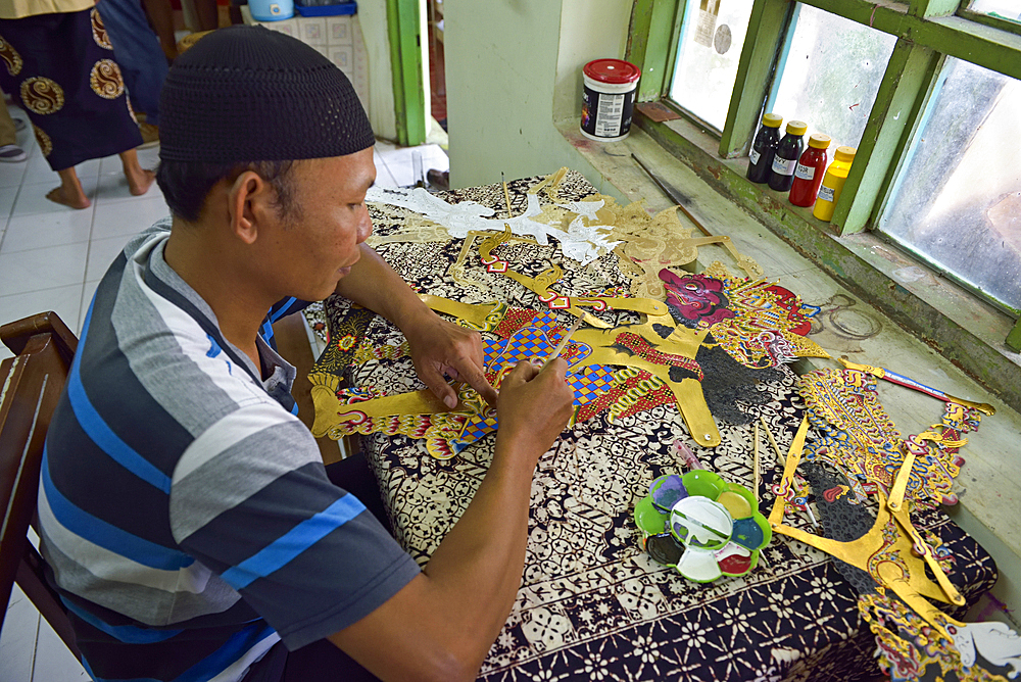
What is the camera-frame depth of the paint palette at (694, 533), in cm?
87.2
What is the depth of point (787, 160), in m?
1.50
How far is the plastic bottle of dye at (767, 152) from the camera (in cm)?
153.5
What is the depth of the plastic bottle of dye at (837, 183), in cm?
138.4
